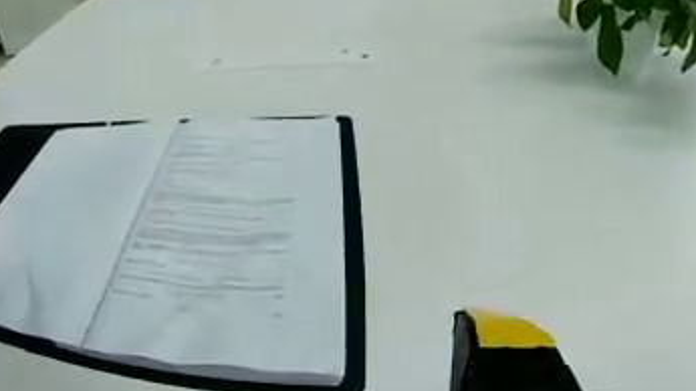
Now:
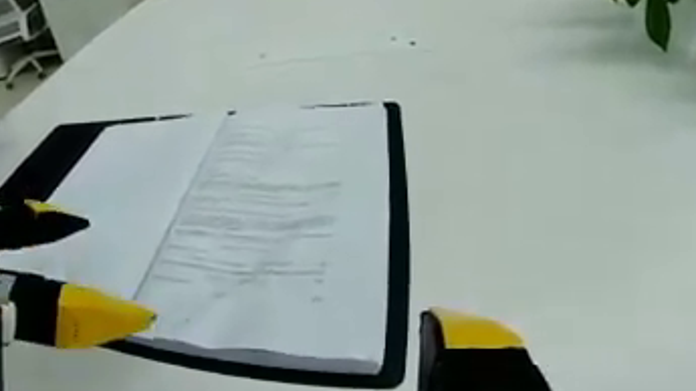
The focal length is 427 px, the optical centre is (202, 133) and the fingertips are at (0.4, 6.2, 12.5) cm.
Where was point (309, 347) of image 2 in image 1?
[272, 361]
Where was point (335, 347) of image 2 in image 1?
[296, 361]
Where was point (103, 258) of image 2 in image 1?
[61, 270]
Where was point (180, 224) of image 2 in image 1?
[137, 237]
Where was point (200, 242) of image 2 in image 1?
[159, 256]
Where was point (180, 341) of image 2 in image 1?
[145, 356]
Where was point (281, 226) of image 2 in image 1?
[237, 241]
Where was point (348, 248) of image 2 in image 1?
[304, 264]
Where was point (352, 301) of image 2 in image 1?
[311, 316]
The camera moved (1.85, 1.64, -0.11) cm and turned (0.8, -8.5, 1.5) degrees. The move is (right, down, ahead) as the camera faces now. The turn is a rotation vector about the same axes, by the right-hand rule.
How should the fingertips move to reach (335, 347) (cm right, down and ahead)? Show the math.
Same point in image 1: (296, 361)
Lens distortion: too large to triangulate
Depth by eye: about 22.9 cm
Right of the camera: about 8.1 cm
Down from the camera: about 13.1 cm
Offset = (right, down, depth) - fingertips = (8.1, 13.1, 22.9) - (0.4, 6.2, 12.5) = (7.7, 6.9, 10.4) cm
Between the fingers? no
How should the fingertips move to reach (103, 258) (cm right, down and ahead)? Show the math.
Same point in image 1: (61, 270)
Lens distortion: too large to triangulate
Depth by eye: about 36.0 cm
Right of the camera: about -8.8 cm
Down from the camera: about 11.1 cm
Offset = (right, down, depth) - fingertips = (-8.8, 11.1, 36.0) - (0.4, 6.2, 12.5) = (-9.2, 4.9, 23.5) cm
Between the fingers? no
